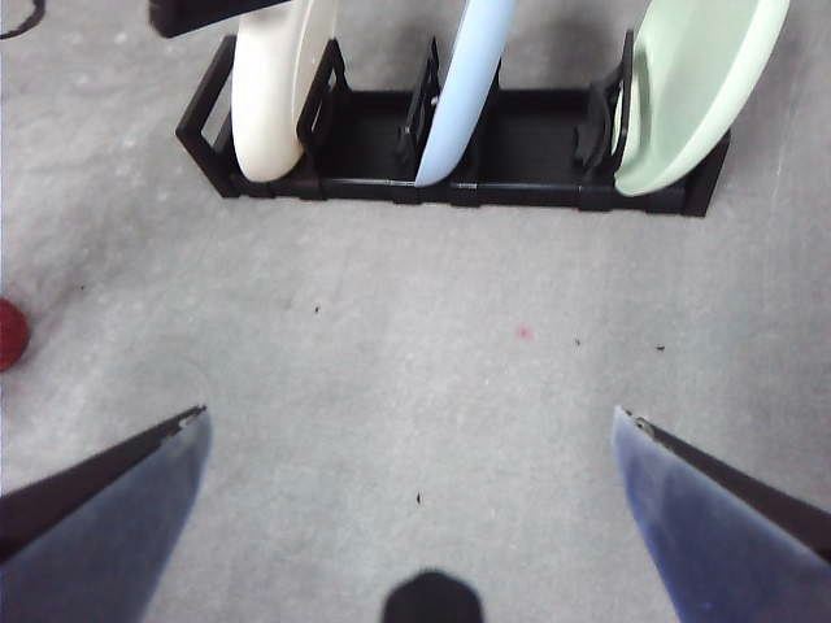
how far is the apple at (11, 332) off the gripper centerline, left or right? left 0.318m
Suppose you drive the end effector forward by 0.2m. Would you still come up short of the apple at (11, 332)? yep
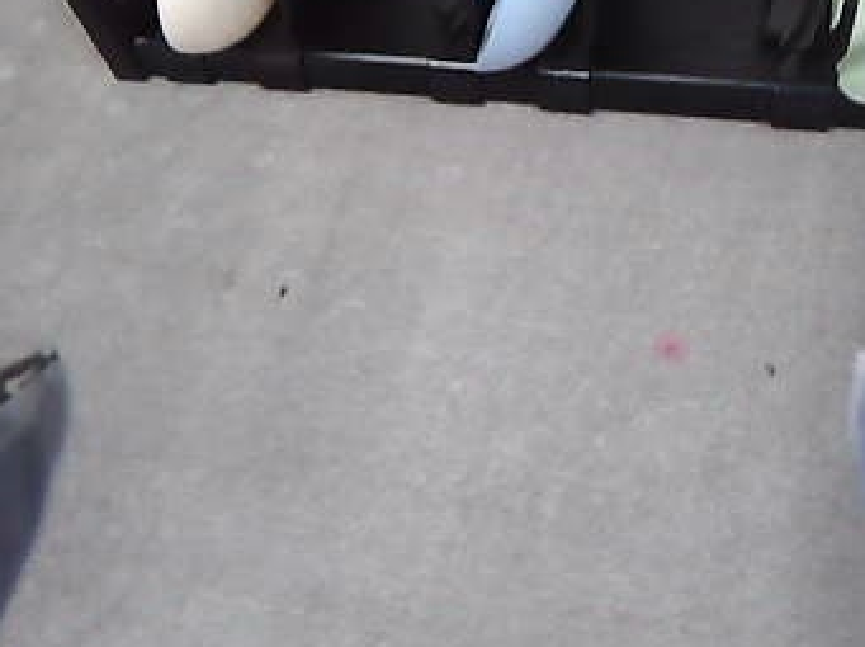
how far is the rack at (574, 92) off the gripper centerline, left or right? right 0.038m
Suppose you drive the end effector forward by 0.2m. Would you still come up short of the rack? yep
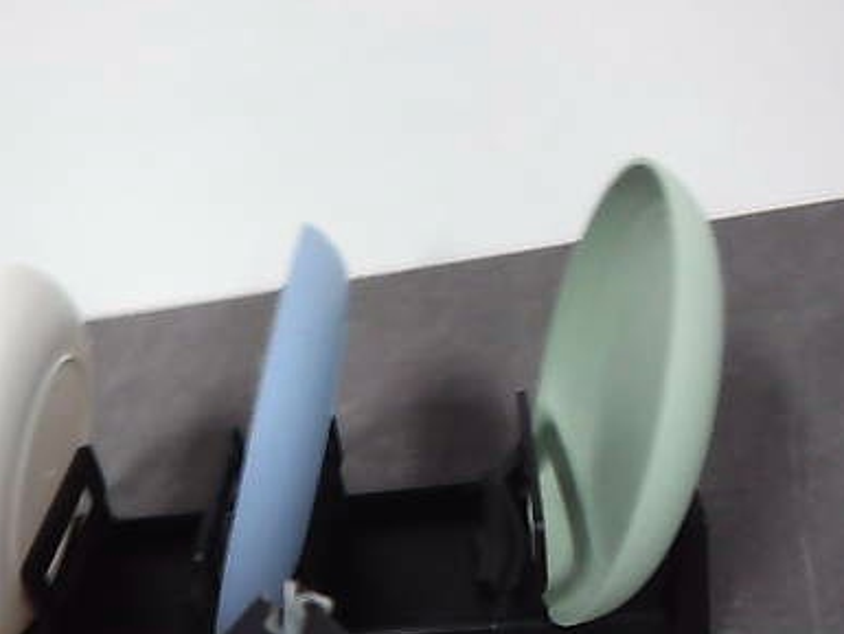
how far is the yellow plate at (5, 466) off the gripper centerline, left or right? left 0.121m
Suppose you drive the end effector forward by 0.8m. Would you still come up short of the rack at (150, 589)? nope
